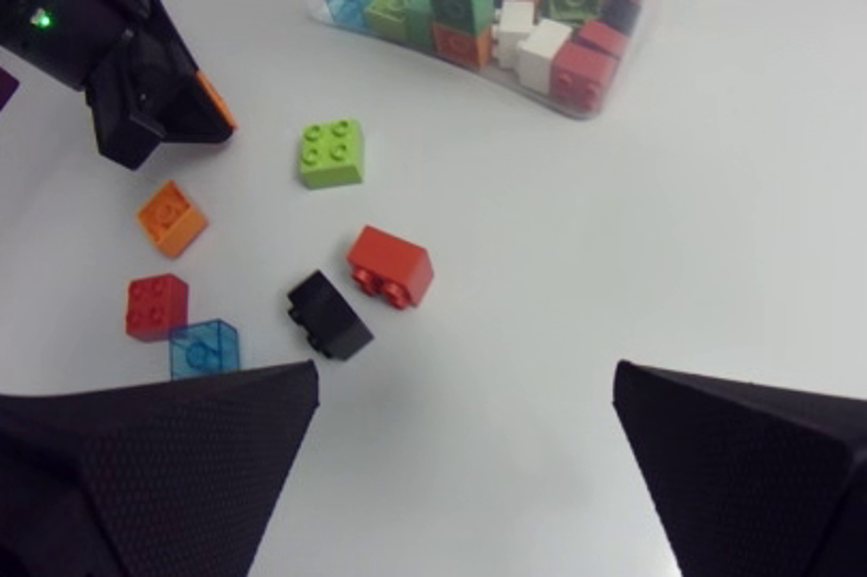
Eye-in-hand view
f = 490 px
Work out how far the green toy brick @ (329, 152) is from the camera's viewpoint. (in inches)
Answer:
Roughly 9.7 inches.
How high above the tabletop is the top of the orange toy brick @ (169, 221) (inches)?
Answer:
Its top is 0.8 inches up.
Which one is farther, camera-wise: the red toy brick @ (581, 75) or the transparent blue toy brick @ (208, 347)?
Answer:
It's the red toy brick.
